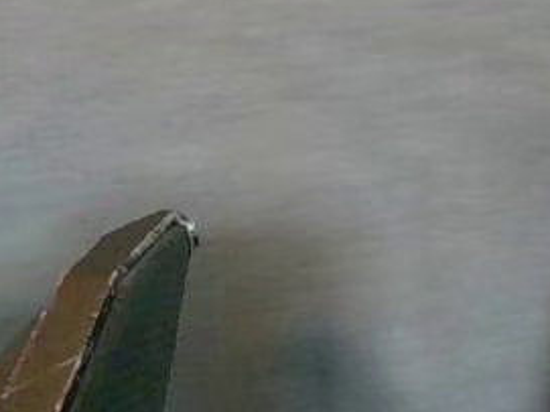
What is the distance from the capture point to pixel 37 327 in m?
0.087

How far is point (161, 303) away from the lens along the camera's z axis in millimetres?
101

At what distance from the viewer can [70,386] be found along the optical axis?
79 millimetres

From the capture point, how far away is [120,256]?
97 millimetres

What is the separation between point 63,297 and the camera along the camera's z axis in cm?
9.0

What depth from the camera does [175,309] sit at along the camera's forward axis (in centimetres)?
10.9

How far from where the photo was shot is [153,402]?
97 mm
